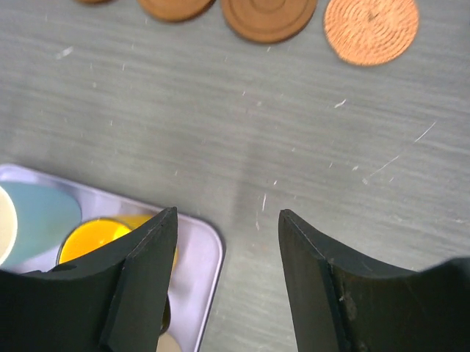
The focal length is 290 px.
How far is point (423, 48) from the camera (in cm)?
30.6
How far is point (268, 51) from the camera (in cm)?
32.7
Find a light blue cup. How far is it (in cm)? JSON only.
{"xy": [48, 213], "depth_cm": 28.0}
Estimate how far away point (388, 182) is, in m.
0.302
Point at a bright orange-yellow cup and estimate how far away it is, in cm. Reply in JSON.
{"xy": [100, 231], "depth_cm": 24.9}
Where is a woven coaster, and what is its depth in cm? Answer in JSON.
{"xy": [369, 32], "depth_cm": 30.9}
